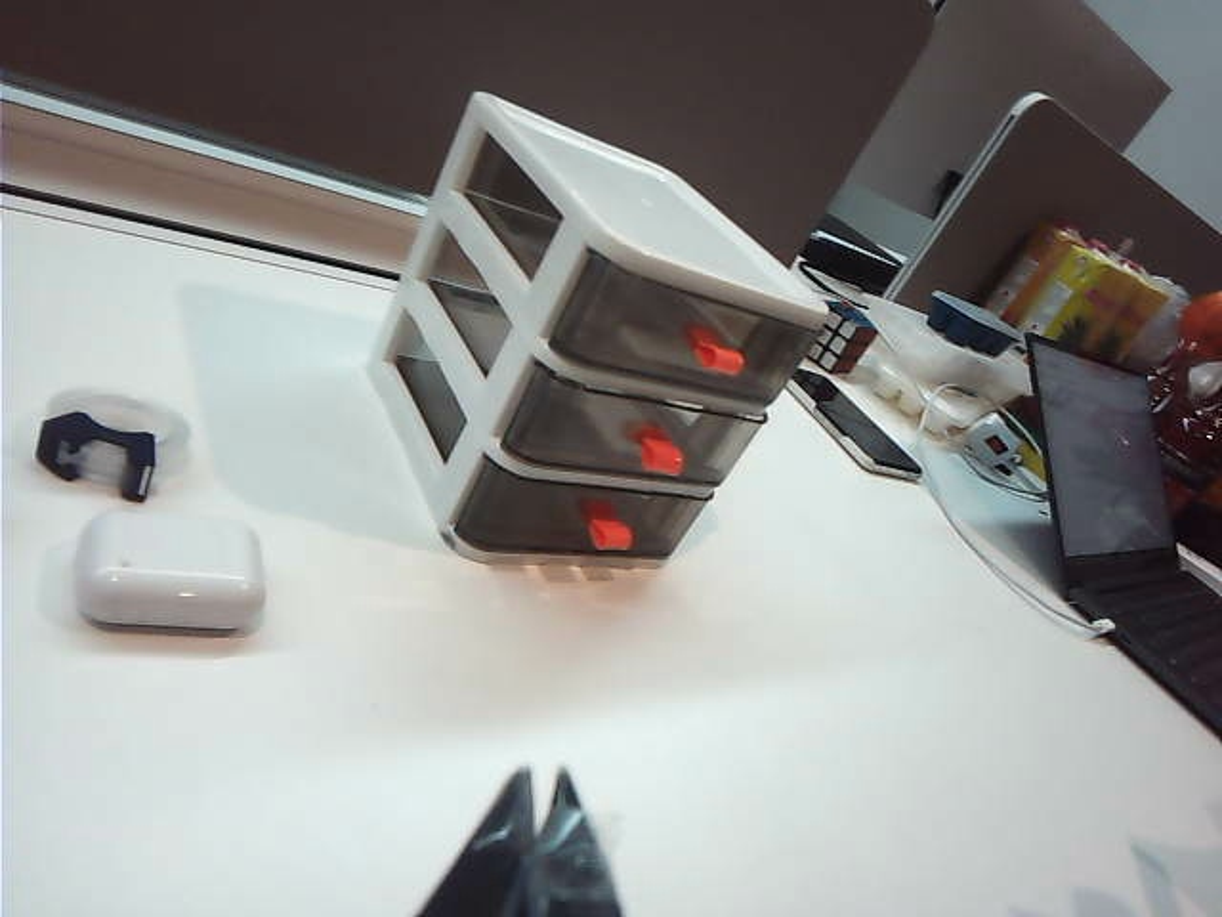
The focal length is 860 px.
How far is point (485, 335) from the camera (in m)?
0.407
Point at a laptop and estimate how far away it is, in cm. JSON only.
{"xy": [1108, 495], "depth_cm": 79.2}
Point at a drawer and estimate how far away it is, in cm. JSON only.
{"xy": [594, 354], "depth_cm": 34.3}
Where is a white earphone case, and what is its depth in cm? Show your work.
Pixel: (168, 572)
Edge pixels: (166, 631), (174, 512)
Apparent size = √((174 - 166)² + (631 - 512)²) = 119 px
Actual size ≈ 4.2 cm
Distance from the camera = focal length · actual size / apparent size = 860 · 4.2 / 119 = 30.4 cm
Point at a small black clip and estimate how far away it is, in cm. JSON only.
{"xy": [92, 446], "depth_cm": 32.1}
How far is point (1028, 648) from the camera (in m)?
0.591
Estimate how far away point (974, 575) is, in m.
0.656
